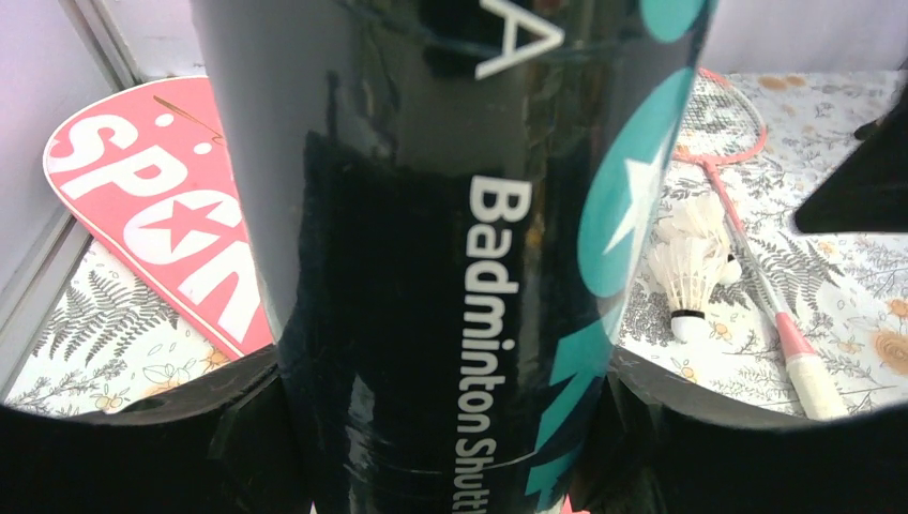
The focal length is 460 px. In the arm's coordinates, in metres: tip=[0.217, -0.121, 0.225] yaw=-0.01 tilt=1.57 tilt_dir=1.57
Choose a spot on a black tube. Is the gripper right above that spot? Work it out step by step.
Black tube: pixel (449, 161)
Spot straight below the gripper: (438, 486)
Offset right in the image ≈ -0.003 m
Offset up in the image ≈ -0.039 m (measured in the arm's xy plane; from this camera angle, the point appears above the landing spot)
Image right, in the arm's axes = (cos(yaw), sin(yaw)) = (cos(-0.01), sin(-0.01)) = (1.000, -0.010)
Image up, in the arm's axes = (-sin(yaw), cos(yaw)) = (0.010, 1.000)
Move = offset right × image right + offset up × image up = -0.003 × (1.000, -0.010) + (-0.039) × (0.010, 1.000) = (-0.003, -0.039) m
Target = tip + move = (0.217, -0.121) + (-0.003, -0.039) = (0.214, -0.160) m
Distance to move = √((-0.003)² + (-0.039)²) = 0.039 m
Lined up (within 0.02 m)? 0.039 ≥ 0.02, so no
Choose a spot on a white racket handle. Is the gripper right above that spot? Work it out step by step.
White racket handle: pixel (812, 379)
Spot straight below the gripper: (438, 486)
Offset right in the image ≈ 0.289 m
Offset up in the image ≈ 0.077 m
Image right, in the arm's axes = (cos(yaw), sin(yaw)) = (cos(-0.01), sin(-0.01)) = (1.000, -0.010)
Image up, in the arm's axes = (-sin(yaw), cos(yaw)) = (0.010, 1.000)
Move = offset right × image right + offset up × image up = 0.289 × (1.000, -0.010) + 0.077 × (0.010, 1.000) = (0.290, 0.074) m
Target = tip + move = (0.217, -0.121) + (0.290, 0.074) = (0.507, -0.047) m
Distance to move = √(0.290² + 0.074²) = 0.299 m
Lined up (within 0.02 m)? 0.299 ≥ 0.02, so no
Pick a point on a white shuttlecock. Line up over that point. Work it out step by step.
White shuttlecock: pixel (685, 261)
Spot straight below the gripper: (438, 486)
Offset right in the image ≈ 0.221 m
Offset up in the image ≈ 0.189 m
Image right, in the arm's axes = (cos(yaw), sin(yaw)) = (cos(-0.01), sin(-0.01)) = (1.000, -0.010)
Image up, in the arm's axes = (-sin(yaw), cos(yaw)) = (0.010, 1.000)
Move = offset right × image right + offset up × image up = 0.221 × (1.000, -0.010) + 0.189 × (0.010, 1.000) = (0.223, 0.187) m
Target = tip + move = (0.217, -0.121) + (0.223, 0.187) = (0.440, 0.066) m
Distance to move = √(0.223² + 0.187²) = 0.291 m
Lined up before the move (within 0.02 m)? 0.291 ≥ 0.02, so no
